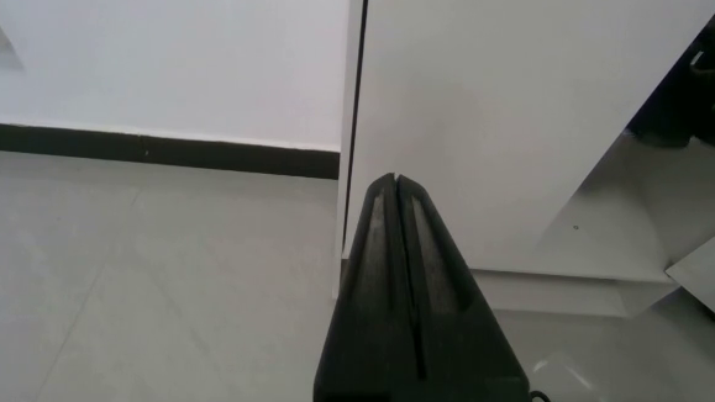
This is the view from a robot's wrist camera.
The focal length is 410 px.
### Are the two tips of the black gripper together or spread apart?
Together

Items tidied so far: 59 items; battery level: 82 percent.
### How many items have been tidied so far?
So far, 59 items have been tidied.

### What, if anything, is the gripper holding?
The gripper is not holding anything.

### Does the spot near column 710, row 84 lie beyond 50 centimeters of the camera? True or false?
false

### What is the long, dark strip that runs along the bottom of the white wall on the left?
A baseboard

